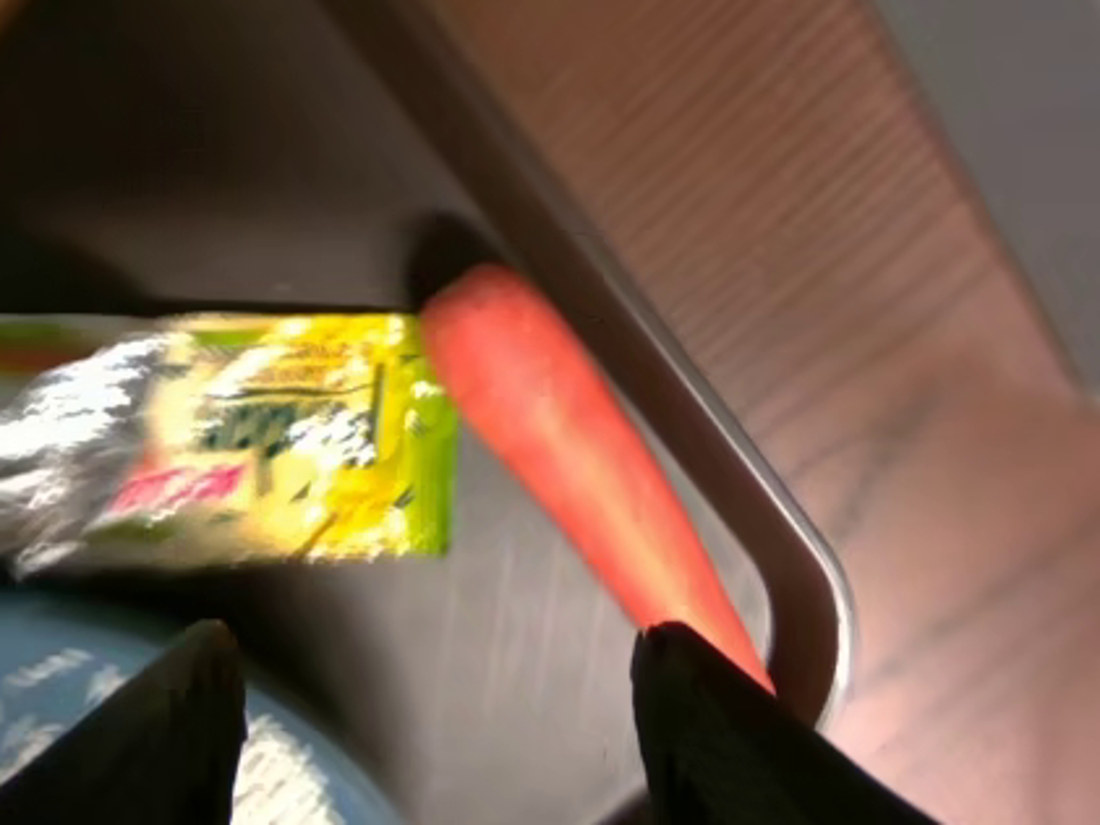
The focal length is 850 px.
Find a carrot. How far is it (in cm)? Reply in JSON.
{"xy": [516, 366], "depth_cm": 17.2}
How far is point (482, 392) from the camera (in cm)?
17.4
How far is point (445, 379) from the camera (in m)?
0.18
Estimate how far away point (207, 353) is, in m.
0.18
